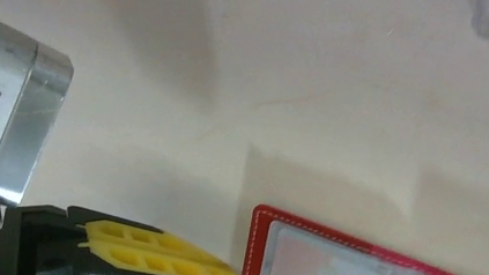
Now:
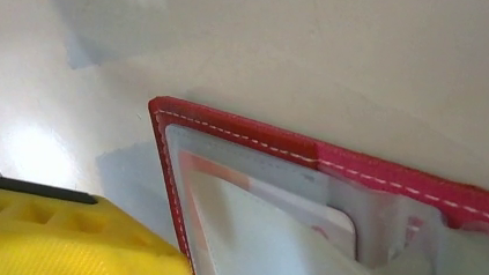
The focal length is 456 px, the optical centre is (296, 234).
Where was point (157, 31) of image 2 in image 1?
[270, 172]
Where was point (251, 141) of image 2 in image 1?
[330, 238]
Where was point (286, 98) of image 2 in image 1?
[356, 223]
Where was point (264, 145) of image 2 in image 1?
[339, 241]
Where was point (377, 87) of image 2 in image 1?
[406, 228]
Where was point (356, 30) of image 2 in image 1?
[402, 207]
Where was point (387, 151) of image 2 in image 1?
[405, 252]
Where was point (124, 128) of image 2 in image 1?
[197, 212]
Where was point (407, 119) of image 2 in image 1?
[417, 242]
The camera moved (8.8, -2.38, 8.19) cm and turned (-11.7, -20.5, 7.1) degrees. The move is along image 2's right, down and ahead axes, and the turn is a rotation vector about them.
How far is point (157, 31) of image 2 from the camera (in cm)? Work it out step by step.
Match in image 1: (270, 172)
Lens distortion: small
Corrected for the turn = (270, 172) rotated by (11.7, 20.5, -7.1) degrees = (426, 61)
Parallax in x = 426 - 157 = 269 px
Pixels from centre = 426 - 296 = 130 px
Depth = (focal length * move right - pixels from centre * move ahead) / parallax = (456 * 8.8 - 130 * 8.19) / 269 = (4012.8 - 1064.7) / 269 = 2948.1 / 269 = 11.0 cm
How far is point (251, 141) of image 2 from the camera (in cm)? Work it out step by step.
Match in image 1: (330, 238)
Lens distortion: small
Corrected for the turn = (330, 238) rotated by (11.7, 20.5, -7.1) degrees = (503, 123)
Parallax in x = 503 - 251 = 252 px
Pixels from centre = 503 - 296 = 207 px
Depth = (focal length * move right - pixels from centre * move ahead) / parallax = (456 * 8.8 - 207 * 8.19) / 252 = (4012.8 - 1695.33) / 252 = 2317.47 / 252 = 9.2 cm
